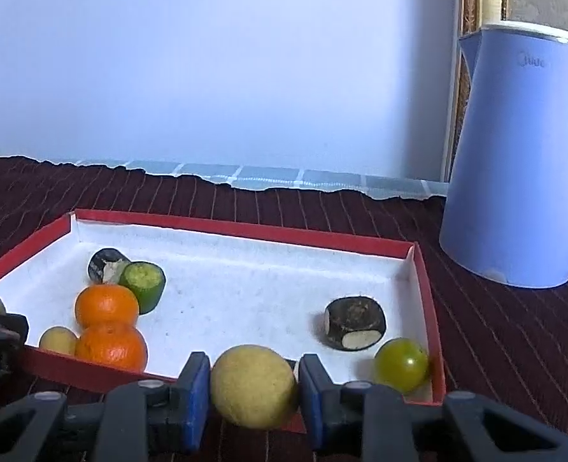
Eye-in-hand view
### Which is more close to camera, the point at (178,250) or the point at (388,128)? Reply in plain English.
The point at (178,250), by the look of it.

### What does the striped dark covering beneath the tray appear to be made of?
It appears to be made of fabric.

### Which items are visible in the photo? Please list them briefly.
Tray, round fruits, dark chunky pieces, pitcher, gripper, dark cloth

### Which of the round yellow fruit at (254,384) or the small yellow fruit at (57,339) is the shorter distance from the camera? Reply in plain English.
Closer: the round yellow fruit

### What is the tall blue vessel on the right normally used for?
It is normally used for holding and pouring liquids.

